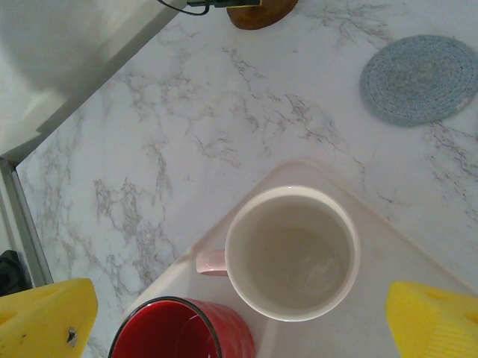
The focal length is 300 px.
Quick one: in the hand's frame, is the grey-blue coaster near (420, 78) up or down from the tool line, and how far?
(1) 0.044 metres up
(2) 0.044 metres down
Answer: 1
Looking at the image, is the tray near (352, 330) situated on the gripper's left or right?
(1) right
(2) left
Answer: 1
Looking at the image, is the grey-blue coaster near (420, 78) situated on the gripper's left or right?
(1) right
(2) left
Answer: 1
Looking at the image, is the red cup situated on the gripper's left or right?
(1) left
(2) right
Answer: 1
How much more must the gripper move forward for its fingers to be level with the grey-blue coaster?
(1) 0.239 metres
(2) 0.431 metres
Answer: 1
